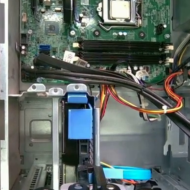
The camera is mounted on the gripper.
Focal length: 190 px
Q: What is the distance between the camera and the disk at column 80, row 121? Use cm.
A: 16.6
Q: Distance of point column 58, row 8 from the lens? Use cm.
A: 30.1
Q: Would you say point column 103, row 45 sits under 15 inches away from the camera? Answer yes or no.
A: Yes
